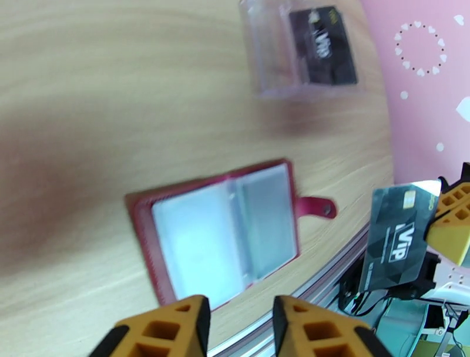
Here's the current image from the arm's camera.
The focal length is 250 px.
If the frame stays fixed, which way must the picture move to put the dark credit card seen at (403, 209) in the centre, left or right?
left
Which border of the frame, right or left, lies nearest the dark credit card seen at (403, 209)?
right
